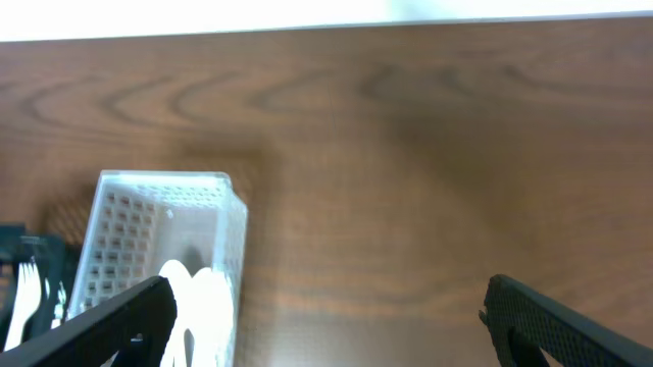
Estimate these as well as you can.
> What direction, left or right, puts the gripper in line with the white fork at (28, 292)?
Left
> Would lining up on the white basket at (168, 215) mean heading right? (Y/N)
N
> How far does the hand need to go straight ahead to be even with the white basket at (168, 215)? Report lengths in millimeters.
Approximately 254 mm
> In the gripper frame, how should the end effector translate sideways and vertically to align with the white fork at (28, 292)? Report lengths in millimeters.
Left: 315 mm, then down: 180 mm
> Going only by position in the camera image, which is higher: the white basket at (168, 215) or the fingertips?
The white basket at (168, 215)
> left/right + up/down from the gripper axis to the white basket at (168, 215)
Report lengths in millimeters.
Left: 179 mm, then down: 120 mm
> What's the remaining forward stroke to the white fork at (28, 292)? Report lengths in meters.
Approximately 0.194 m
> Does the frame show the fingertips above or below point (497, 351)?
Above
